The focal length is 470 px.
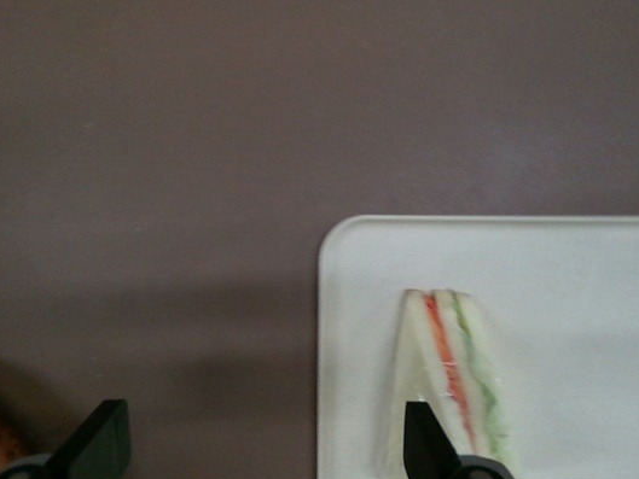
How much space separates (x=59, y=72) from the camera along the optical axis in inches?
14.16

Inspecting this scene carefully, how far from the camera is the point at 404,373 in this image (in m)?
0.343

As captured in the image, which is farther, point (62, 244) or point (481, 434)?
point (62, 244)

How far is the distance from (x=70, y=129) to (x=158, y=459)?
26.9 cm

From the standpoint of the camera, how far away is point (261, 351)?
1.166ft

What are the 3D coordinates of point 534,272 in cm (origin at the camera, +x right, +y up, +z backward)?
(15.5, -2.4, -34.2)

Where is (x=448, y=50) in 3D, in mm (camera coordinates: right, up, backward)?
(93, 136, -344)

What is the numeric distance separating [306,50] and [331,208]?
0.118 metres

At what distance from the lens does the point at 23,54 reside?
36.1cm

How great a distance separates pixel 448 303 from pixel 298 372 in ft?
0.403

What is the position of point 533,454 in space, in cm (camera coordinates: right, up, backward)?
(15.8, -16.0, -34.4)

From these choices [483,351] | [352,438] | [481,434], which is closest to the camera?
[481,434]

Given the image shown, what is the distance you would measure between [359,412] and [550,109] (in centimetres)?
26.1

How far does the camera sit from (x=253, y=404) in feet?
1.169

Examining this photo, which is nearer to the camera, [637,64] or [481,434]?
[481,434]

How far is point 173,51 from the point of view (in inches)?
13.97

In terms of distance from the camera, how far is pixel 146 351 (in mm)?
360

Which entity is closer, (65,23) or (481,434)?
(481,434)

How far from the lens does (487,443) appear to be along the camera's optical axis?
27.3 cm

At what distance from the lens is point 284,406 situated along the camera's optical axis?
0.355 metres

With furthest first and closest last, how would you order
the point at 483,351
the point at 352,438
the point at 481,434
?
the point at 352,438, the point at 483,351, the point at 481,434

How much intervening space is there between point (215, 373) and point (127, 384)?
0.072 metres

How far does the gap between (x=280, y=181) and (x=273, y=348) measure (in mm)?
127
